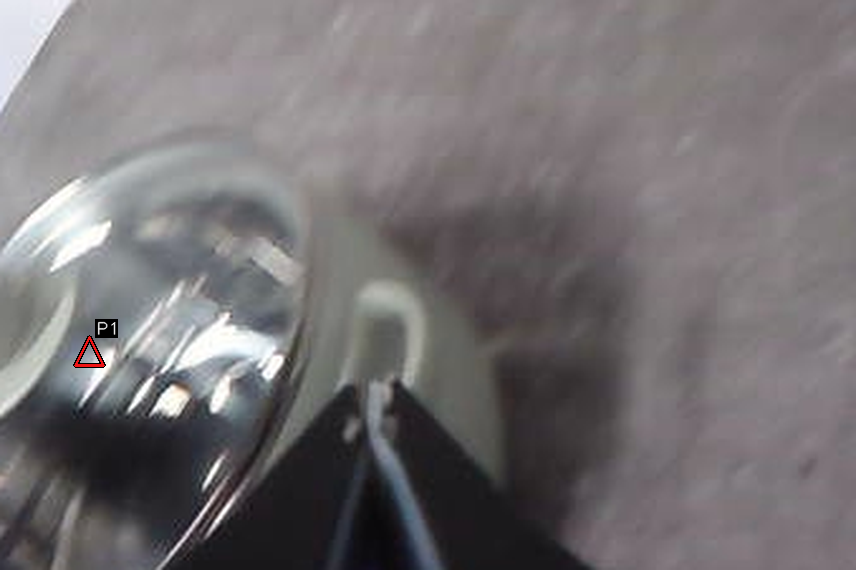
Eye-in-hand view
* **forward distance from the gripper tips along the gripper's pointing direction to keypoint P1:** 320 millimeters
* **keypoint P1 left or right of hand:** left
